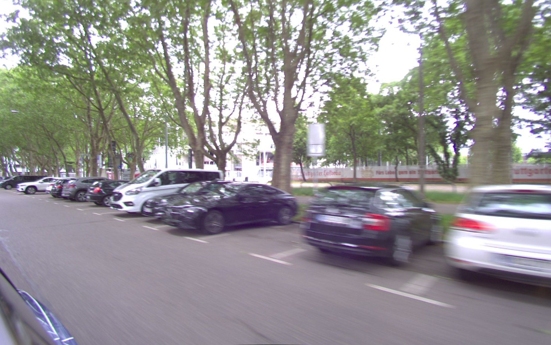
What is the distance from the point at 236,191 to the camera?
10251mm

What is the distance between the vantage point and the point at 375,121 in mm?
41570

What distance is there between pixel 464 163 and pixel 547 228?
35992 millimetres

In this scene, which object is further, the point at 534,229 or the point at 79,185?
the point at 79,185

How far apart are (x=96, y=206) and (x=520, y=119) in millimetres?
45240

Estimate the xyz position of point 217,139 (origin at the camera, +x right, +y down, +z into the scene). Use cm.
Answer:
(-548, -325, 2942)

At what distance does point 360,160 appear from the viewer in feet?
175

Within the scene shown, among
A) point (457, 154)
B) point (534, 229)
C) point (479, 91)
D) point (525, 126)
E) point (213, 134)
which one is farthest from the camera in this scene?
point (525, 126)

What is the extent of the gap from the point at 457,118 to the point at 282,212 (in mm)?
29924

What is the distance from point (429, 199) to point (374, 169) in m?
36.2

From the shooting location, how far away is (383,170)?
132 ft

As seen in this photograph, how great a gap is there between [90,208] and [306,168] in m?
47.3

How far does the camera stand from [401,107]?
34212 millimetres

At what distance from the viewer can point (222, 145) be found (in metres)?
28.1

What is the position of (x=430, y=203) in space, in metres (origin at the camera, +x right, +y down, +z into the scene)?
(3.51, 0.68, 6.30)

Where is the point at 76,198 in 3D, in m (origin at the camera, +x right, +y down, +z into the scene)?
(-12.24, 1.66, 18.00)

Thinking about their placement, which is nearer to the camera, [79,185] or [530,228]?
[530,228]

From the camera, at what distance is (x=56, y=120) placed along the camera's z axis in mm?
37166

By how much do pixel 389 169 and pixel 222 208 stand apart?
36203mm

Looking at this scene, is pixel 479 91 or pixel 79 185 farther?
pixel 79 185

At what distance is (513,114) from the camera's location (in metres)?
35.0

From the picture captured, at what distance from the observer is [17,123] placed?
3426 centimetres

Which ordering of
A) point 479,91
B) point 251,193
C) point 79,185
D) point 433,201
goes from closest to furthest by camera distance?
1. point 433,201
2. point 479,91
3. point 251,193
4. point 79,185
